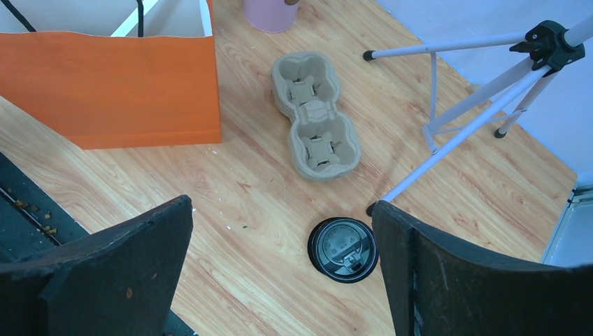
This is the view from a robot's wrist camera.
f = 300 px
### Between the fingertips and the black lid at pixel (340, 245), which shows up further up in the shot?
the fingertips

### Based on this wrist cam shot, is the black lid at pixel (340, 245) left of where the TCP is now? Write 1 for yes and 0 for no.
0

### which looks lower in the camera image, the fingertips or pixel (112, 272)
pixel (112, 272)

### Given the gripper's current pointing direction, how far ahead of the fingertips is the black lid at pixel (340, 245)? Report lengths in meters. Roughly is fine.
0.11 m

